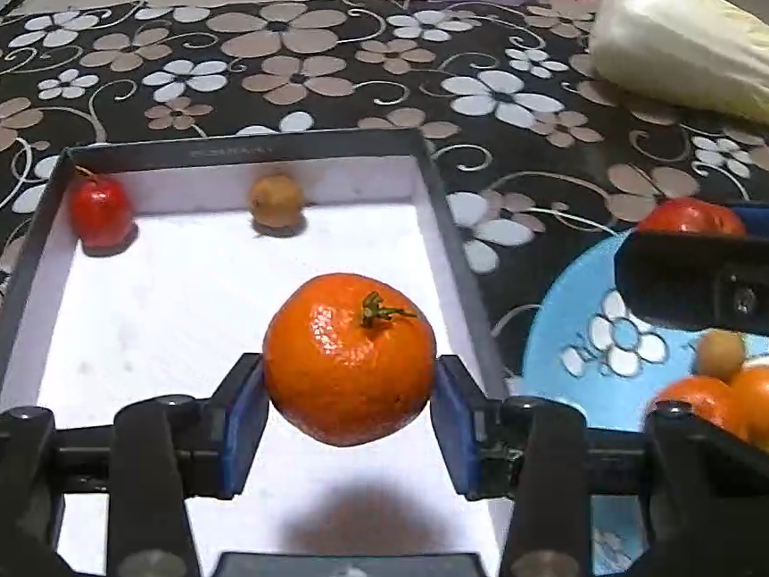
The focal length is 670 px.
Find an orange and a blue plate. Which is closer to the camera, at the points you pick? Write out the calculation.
Orange: at (350, 359), depth ≈ 13.4 cm
Blue plate: at (576, 352), depth ≈ 24.5 cm
Comparison: 13.4 < 24.5
Closer to the camera: orange
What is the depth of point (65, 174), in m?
0.29
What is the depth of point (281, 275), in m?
0.30
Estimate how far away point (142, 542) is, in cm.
6.3
